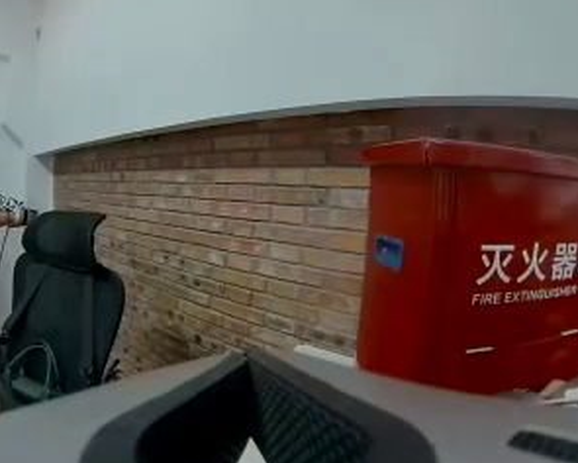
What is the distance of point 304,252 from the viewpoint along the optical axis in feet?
2.962

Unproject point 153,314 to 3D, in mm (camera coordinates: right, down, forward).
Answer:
(-627, 406, 1288)

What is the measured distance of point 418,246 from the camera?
309mm

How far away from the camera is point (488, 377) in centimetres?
31.6

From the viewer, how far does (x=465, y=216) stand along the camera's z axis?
28.4cm

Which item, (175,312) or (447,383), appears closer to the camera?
(447,383)

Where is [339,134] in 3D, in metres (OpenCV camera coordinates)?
(0.149, -0.272, 0.813)

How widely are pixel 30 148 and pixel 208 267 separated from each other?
184.6 centimetres

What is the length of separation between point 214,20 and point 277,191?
59.9 cm

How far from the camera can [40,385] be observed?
607 millimetres

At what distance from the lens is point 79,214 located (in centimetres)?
72.2

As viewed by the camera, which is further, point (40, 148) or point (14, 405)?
point (40, 148)

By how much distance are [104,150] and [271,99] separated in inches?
44.92

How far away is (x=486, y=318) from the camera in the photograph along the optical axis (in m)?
0.303

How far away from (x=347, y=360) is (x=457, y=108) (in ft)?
2.417

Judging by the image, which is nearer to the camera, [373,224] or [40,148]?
[373,224]

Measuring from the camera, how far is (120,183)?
4.333ft

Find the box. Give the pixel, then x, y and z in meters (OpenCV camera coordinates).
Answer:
(481, 271), at (0.204, 0.045, 0.294)
